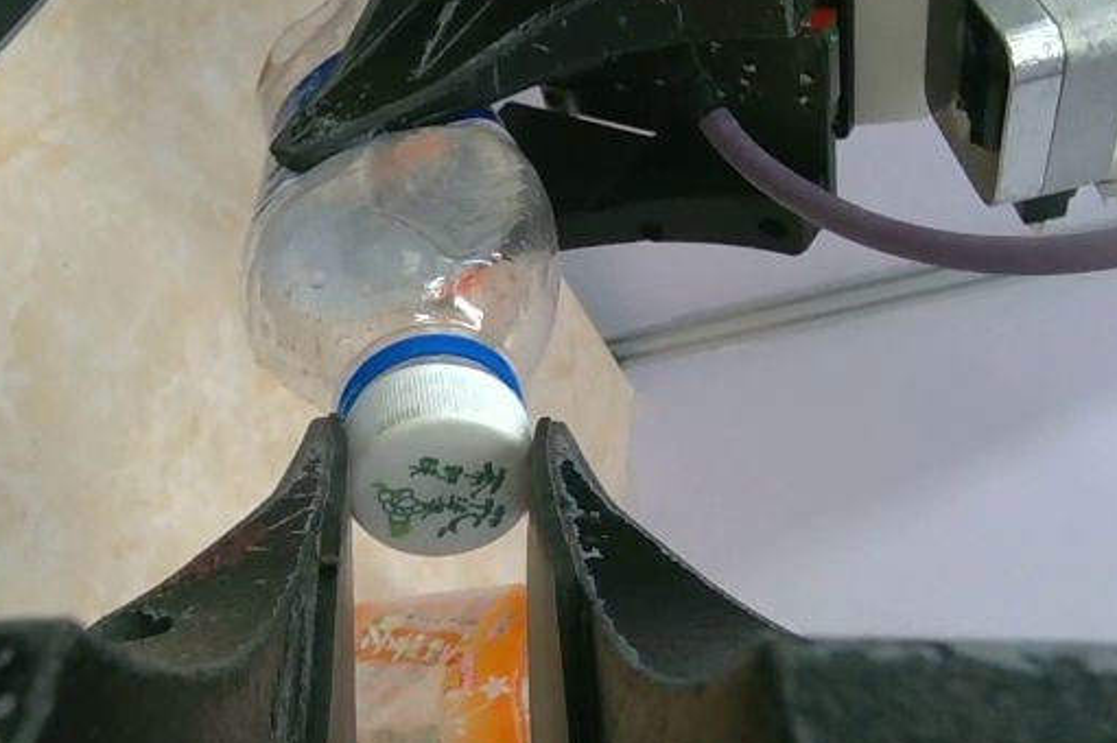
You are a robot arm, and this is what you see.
checking depth order, the white cap at (436, 422) or the bottle at (405, 285) nearer the camera? Answer in JSON. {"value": "white cap"}
i wonder if the bottle at (405, 285) is wider than 0.026m
Answer in JSON. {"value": true}
